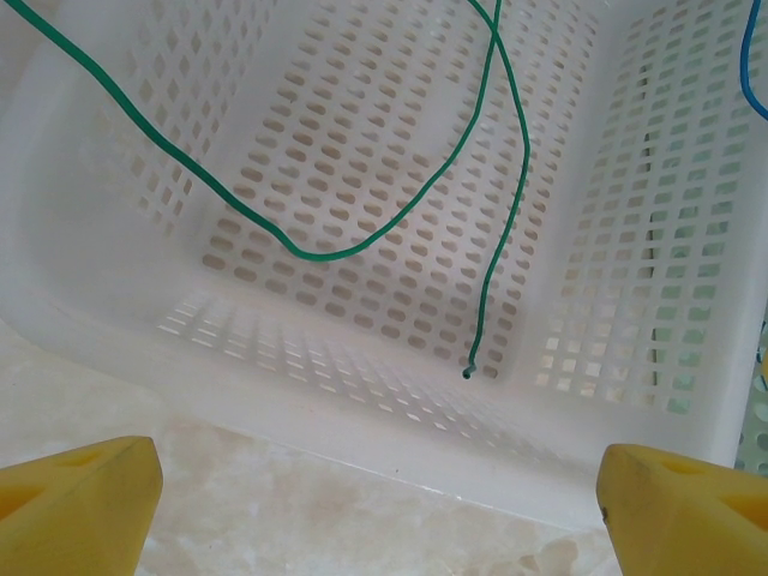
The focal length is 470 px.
The white basket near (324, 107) is positioned to the gripper's left.
Seen from the hand camera, aiming at the white basket calls for a shift up.
